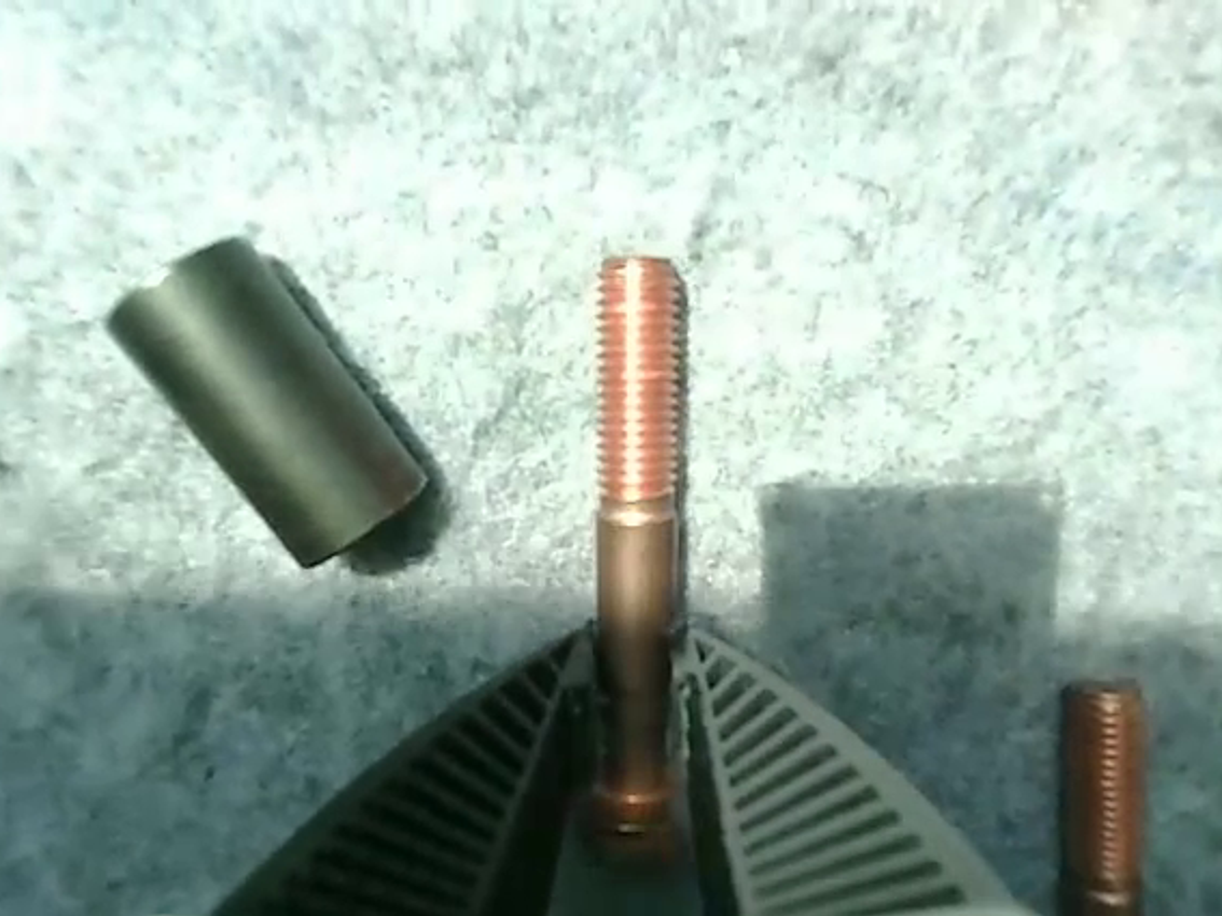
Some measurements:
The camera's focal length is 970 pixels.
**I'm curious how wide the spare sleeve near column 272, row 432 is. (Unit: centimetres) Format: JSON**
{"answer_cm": 1.8}

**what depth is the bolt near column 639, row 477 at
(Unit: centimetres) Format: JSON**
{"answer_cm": 11.8}

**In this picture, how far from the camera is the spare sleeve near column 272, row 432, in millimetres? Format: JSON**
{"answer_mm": 106}

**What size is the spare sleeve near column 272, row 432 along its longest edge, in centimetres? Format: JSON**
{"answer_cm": 3.4}

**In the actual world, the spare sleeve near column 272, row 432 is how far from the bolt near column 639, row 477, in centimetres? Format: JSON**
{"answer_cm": 4.2}

